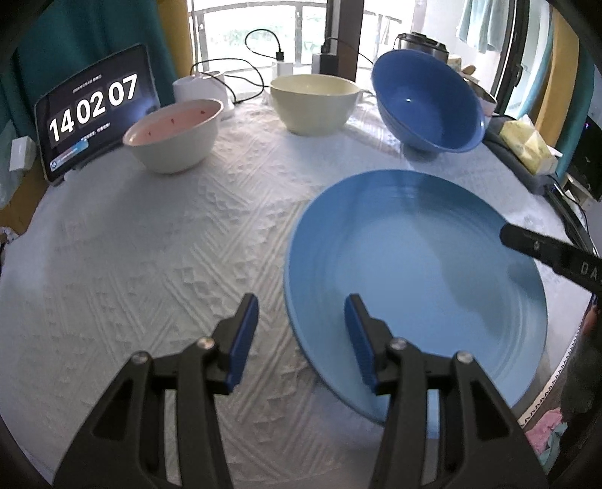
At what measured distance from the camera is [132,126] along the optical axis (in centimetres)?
19.5

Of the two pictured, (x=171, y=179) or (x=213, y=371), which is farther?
(x=171, y=179)

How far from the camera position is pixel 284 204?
19.9cm

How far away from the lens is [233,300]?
0.474 feet

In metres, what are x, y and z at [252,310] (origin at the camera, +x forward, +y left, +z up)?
(0.103, 0.022, -0.032)

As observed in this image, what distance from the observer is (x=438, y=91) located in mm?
243

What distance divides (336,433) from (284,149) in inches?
10.69

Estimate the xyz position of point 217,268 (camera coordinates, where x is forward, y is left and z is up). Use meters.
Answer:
(0.158, 0.059, -0.019)

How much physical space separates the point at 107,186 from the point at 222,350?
0.281 meters

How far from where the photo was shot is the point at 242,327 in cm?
8.9

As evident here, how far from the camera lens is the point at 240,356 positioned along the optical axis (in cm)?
7.9

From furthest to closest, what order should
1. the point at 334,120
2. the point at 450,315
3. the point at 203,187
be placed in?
the point at 334,120
the point at 203,187
the point at 450,315

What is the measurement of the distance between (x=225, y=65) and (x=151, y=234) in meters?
1.947

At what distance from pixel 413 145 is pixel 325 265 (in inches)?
8.08

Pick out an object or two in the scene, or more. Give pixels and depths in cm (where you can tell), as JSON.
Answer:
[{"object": "white textured tablecloth", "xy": [150, 263], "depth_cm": 15.7}, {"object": "light blue plate", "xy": [414, 271], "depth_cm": 15.4}, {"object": "pink-lined bowl", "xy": [172, 135]}, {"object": "cream bowl", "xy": [312, 104], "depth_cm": 22.5}, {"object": "tilted dark blue bowl", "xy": [429, 109], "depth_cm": 26.7}]

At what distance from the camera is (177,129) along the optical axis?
0.247 m

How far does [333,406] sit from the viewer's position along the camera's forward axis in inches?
4.15

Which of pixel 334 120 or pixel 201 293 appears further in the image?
pixel 334 120
